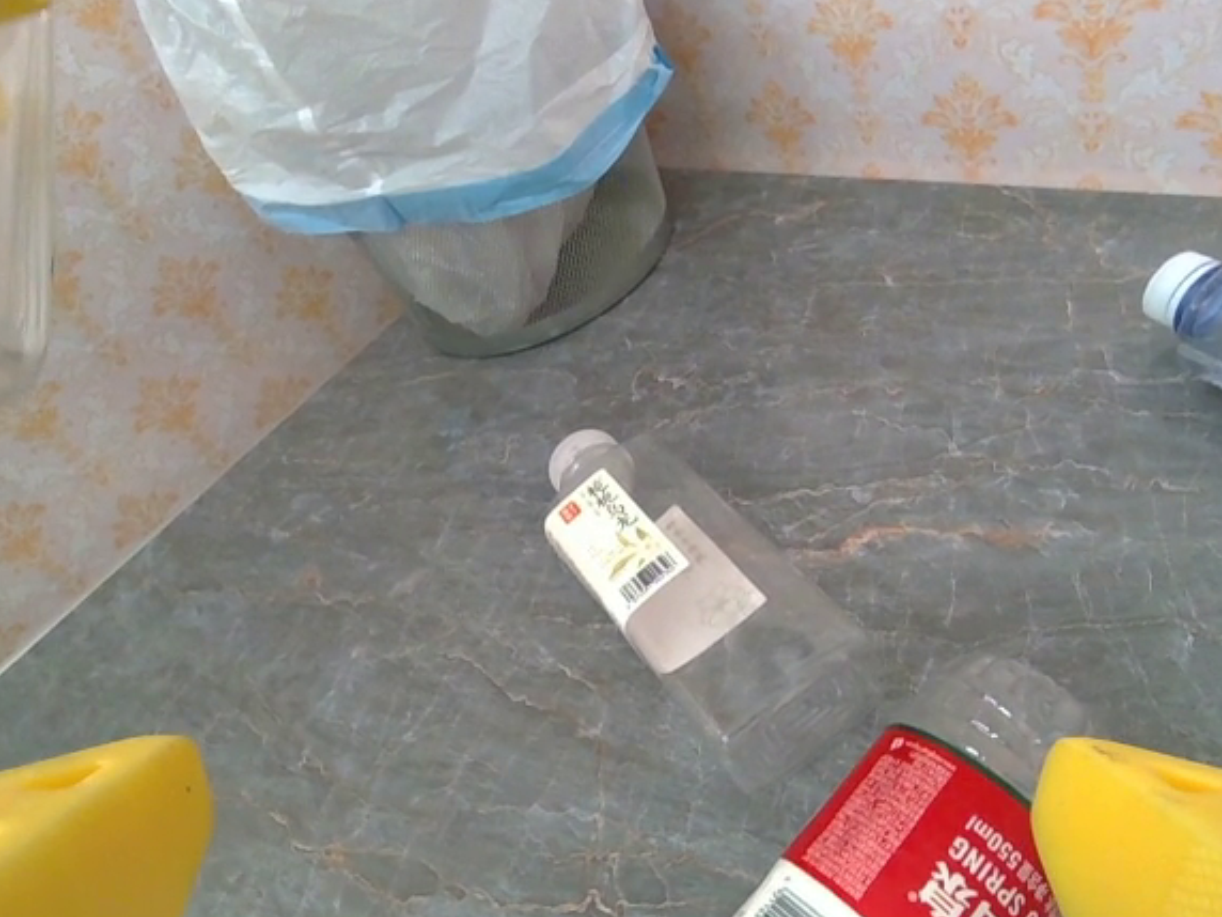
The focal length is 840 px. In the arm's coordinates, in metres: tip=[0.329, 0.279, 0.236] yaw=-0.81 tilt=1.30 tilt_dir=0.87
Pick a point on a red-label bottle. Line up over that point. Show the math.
Red-label bottle: pixel (868, 866)
Going straight down, the gripper lands: below the picture
Offset right in the picture: about 0.011 m
Offset up in the picture: about 0.048 m
Picture right, in the arm's axes = (cos(yaw), sin(yaw)) = (cos(-0.81), sin(-0.81)) = (0.689, -0.724)
Picture up, in the arm's axes = (-sin(yaw), cos(yaw)) = (0.724, 0.689)
Move = offset right * picture right + offset up * picture up = 0.011 * (0.689, -0.724) + 0.048 * (0.724, 0.689) = (0.042, 0.025) m
Target = tip + move = (0.329, 0.279) + (0.042, 0.025) = (0.371, 0.304) m
Distance to move = sqrt(0.042^2 + 0.025^2) = 0.049 m
Lined up already (within 0.02 m)? 0.049 >= 0.02, so no
